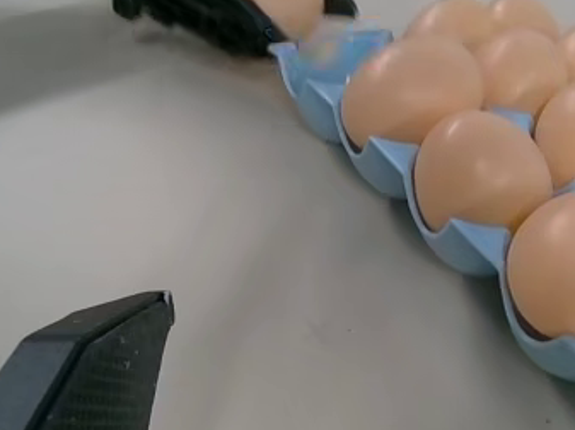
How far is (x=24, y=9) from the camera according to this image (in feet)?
1.248

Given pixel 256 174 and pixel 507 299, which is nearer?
pixel 507 299

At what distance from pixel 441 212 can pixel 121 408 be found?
0.442ft

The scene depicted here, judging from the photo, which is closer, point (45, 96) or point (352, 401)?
point (352, 401)

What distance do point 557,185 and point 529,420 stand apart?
84 millimetres

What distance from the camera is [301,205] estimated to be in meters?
0.250

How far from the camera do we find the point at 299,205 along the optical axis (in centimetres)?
25.0

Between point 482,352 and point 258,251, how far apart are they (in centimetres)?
8.0

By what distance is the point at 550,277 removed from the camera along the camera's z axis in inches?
6.46

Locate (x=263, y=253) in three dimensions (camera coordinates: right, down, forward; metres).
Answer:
(-0.008, 0.013, 0.226)

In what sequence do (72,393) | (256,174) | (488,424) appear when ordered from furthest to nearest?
(256,174) → (488,424) → (72,393)

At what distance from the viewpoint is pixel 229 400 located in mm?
177

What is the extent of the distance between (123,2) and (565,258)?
0.249 meters

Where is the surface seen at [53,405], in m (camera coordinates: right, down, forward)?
(-0.023, 0.019, 0.068)

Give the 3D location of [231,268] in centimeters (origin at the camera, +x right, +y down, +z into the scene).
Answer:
(-1.8, 1.7, 22.0)

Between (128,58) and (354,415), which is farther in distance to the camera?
(128,58)

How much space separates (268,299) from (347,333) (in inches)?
1.07

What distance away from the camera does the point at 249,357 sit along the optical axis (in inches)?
7.47

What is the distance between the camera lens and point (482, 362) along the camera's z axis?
190 millimetres

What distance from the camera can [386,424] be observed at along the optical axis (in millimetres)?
172

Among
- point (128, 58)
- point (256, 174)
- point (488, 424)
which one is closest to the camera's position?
point (488, 424)

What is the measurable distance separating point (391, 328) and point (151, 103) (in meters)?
0.162

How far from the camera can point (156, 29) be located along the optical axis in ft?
1.203
